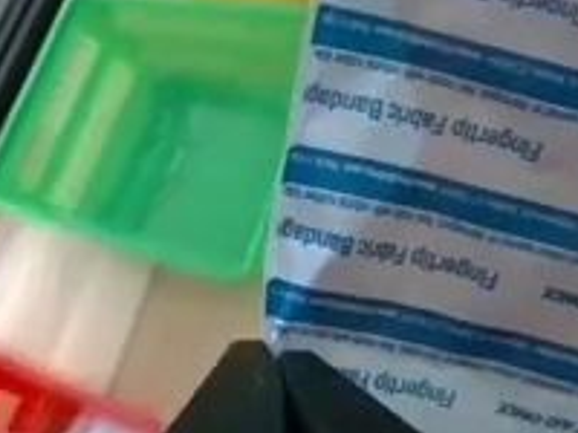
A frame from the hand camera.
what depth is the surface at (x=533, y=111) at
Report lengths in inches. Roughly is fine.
Close to 4in.
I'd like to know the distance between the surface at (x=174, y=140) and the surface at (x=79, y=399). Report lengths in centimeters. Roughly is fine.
15cm
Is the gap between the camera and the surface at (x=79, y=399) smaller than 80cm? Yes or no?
yes
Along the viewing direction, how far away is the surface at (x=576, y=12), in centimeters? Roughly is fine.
Maybe 11cm.
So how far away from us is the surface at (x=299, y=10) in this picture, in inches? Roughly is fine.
Looks like 14in.
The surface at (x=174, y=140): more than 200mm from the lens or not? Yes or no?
yes
